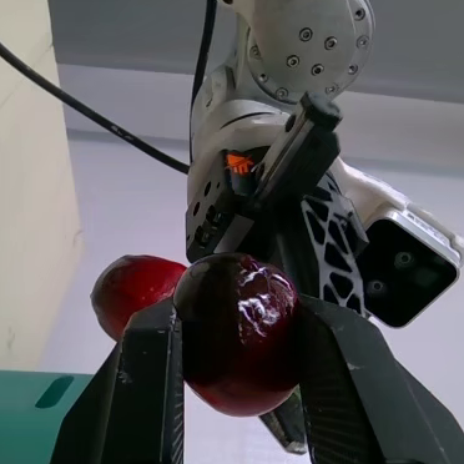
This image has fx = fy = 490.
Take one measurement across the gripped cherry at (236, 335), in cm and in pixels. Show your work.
Actual size ≈ 3.2 cm
Edges: (236, 253), (236, 415)
Apparent size = 415 − 253 = 162 px
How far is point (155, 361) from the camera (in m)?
0.073
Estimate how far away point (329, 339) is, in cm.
7.7
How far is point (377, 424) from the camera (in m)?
0.060
